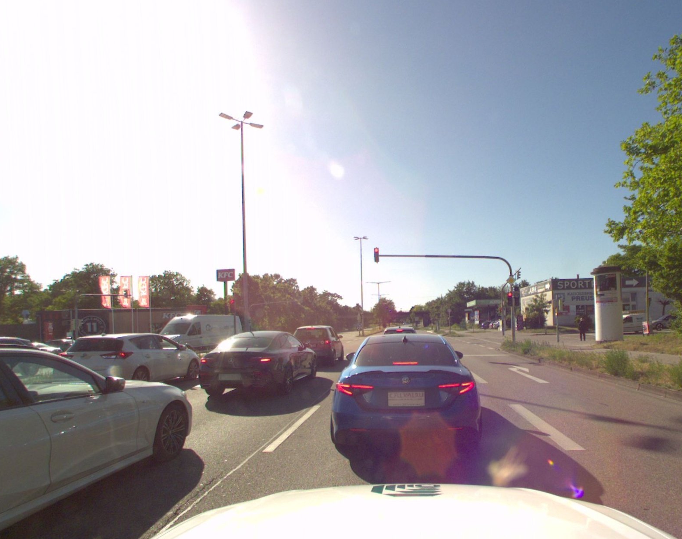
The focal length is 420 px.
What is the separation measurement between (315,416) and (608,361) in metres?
8.20

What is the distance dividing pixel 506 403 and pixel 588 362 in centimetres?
621

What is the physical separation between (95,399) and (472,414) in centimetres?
367

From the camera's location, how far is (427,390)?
14.8ft

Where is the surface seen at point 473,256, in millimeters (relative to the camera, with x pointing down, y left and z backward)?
(-729, -7907, -24203)

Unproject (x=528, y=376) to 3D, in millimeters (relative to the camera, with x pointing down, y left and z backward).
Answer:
(3042, -5454, -11312)

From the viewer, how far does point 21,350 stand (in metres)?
3.67

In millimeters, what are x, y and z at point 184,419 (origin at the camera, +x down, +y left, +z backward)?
(1859, 1912, -5399)

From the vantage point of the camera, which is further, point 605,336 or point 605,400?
point 605,336

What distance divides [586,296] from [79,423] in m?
58.2

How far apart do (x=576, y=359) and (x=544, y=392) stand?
5169 millimetres

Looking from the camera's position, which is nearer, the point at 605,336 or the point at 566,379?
the point at 566,379

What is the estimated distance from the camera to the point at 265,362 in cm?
894

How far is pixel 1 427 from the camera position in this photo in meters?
3.14

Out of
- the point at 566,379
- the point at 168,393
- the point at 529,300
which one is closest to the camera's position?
the point at 168,393

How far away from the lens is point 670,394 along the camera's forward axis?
24.7ft

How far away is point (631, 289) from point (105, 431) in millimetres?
60843

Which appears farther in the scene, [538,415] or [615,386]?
[615,386]

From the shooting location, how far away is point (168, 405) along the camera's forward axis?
5109 millimetres

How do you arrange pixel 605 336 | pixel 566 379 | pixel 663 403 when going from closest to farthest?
pixel 663 403, pixel 566 379, pixel 605 336

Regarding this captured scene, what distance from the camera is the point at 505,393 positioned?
28.6 ft

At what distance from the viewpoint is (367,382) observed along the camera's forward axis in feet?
15.2

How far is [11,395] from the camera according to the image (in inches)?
133
